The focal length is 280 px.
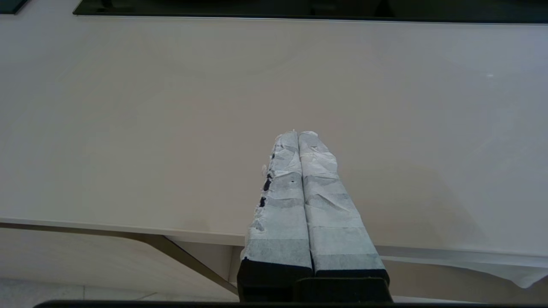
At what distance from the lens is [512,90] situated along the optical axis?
291 mm

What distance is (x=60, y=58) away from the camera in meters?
0.338

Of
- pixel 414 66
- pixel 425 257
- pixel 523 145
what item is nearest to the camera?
pixel 425 257

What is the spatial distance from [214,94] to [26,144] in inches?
7.63

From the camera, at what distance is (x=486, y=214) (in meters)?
0.226

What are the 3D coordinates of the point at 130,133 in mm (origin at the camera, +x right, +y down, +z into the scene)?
(-146, -25, 279)

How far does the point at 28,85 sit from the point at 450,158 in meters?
0.458

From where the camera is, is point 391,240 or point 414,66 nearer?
point 391,240

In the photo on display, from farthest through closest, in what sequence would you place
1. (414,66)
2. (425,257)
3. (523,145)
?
(414,66) → (523,145) → (425,257)

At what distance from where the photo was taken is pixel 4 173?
0.849 feet

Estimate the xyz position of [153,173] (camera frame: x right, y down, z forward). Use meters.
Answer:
(-0.113, 0.015, 0.255)

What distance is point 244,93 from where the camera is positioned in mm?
302

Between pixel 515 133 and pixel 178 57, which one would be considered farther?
pixel 178 57

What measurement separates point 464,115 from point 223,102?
0.247 m

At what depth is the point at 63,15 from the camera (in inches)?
15.01

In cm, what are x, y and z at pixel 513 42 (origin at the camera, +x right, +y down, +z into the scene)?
(28.3, -13.6, 32.7)

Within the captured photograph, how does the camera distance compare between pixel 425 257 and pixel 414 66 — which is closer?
pixel 425 257

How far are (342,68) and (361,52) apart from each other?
0.121 ft

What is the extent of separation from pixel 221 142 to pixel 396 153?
0.167 m

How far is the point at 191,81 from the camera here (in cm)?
31.3

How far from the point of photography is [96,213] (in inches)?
9.33

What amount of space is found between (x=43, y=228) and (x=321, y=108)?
28.0 centimetres

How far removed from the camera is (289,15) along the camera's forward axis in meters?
0.368
